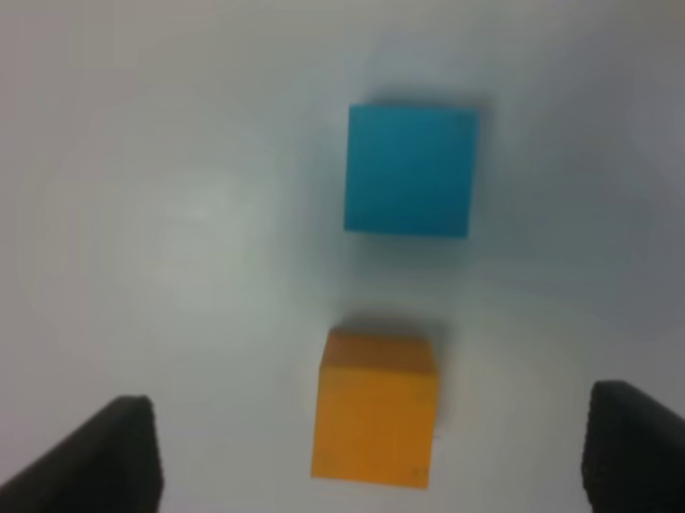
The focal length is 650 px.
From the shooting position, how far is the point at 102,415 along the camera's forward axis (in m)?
0.108

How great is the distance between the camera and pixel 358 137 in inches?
7.67

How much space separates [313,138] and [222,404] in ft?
0.330

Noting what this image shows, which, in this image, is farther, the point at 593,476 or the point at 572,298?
the point at 572,298

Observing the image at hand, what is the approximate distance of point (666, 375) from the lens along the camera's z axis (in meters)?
0.234

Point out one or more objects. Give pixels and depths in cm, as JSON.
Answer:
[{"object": "blue cube", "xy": [409, 168], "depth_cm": 19.4}]

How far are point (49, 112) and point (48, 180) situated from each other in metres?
0.023

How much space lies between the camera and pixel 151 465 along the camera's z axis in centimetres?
11.6

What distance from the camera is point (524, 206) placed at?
22.8 centimetres

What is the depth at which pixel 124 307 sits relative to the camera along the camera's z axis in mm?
232

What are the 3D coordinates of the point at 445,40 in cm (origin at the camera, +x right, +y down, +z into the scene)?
(3.4, -7.4, 22.3)

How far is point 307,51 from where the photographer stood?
22.3 centimetres

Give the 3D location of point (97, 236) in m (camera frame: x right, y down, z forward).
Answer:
(-0.086, -0.007, 0.229)

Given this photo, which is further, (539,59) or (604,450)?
(539,59)

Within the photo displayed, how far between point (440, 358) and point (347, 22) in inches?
4.76

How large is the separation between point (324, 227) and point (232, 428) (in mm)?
80

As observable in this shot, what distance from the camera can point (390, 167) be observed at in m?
0.195
